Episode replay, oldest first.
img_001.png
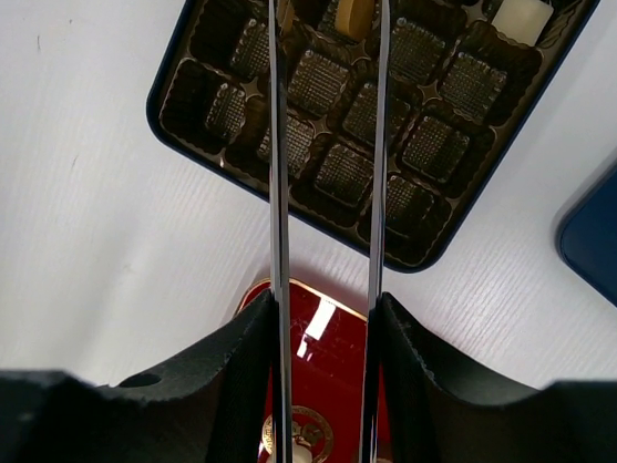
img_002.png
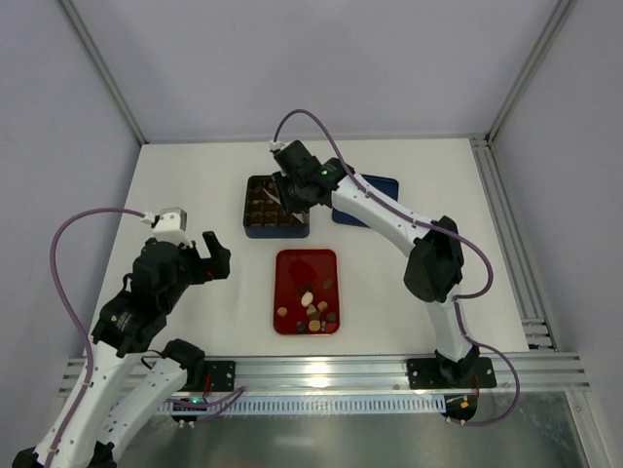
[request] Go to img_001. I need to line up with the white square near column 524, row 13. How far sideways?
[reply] 104 millimetres to the right
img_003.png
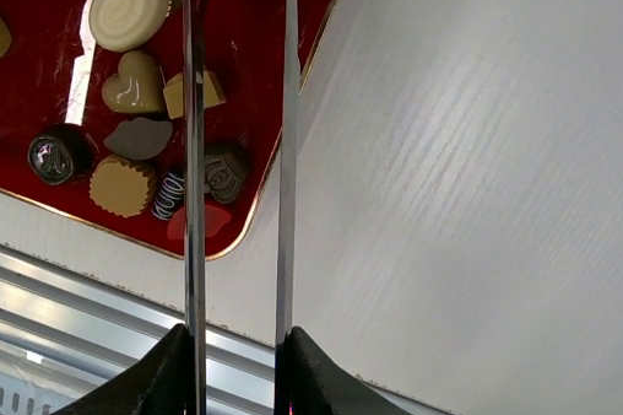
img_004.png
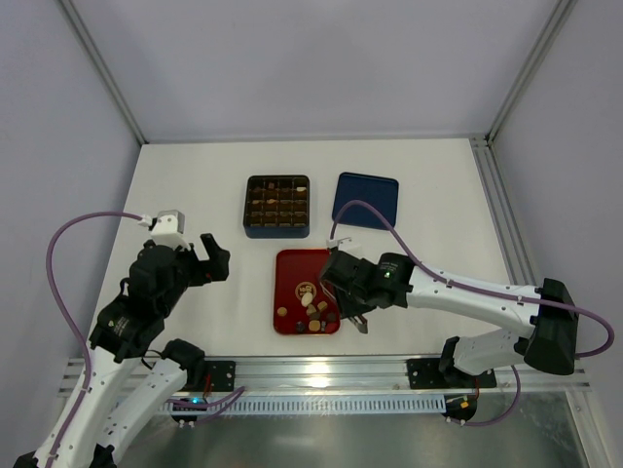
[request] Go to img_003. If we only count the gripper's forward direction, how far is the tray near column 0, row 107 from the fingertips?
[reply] 132 millimetres
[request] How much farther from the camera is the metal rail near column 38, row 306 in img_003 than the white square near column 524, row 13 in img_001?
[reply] 60 millimetres
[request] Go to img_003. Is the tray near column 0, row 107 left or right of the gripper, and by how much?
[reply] 119 millimetres to the left
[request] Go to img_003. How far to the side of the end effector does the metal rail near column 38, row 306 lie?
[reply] 124 millimetres to the left
